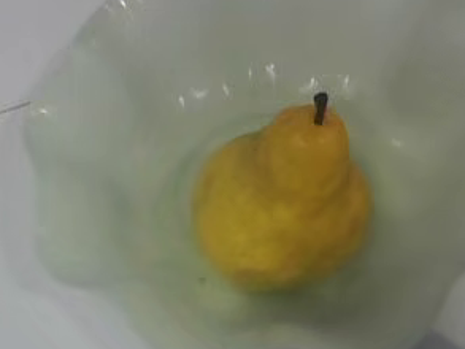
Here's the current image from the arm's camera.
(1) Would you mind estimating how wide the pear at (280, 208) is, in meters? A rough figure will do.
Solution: about 0.07 meters
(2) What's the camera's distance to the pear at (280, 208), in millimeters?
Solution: about 309 millimeters
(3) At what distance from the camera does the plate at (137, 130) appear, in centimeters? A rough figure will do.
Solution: about 40 centimeters
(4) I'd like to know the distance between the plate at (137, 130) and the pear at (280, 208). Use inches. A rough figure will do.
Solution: about 5 inches
